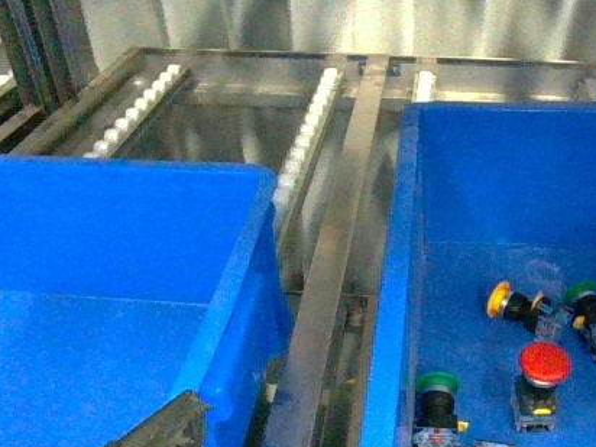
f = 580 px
Would turning the camera left reduce the error in centring the bin located at <394, 365>?
A) yes
B) no
Answer: B
Compared with the spot now at the image centre, does the yellow button located at <504, 301> slip out of the picture earlier or later when the camera turns right?
A) earlier
B) later
Answer: B
